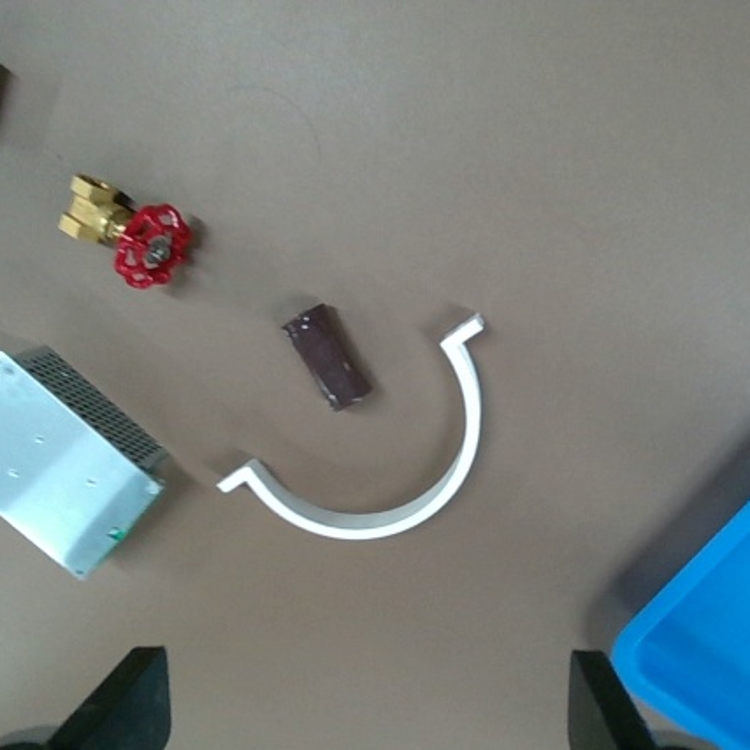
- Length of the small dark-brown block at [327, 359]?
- 6.2 centimeters
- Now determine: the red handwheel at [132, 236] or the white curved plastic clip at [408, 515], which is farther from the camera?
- the white curved plastic clip
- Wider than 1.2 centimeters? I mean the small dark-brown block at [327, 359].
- yes
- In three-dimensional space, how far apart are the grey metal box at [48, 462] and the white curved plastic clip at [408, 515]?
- 23.3 centimeters
